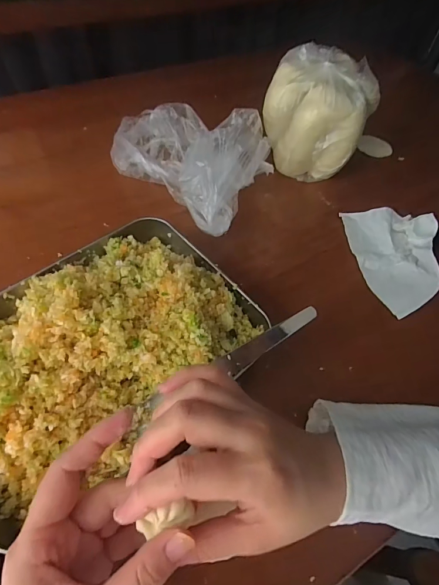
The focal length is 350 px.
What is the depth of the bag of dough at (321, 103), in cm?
48.4
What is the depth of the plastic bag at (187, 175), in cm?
44.7
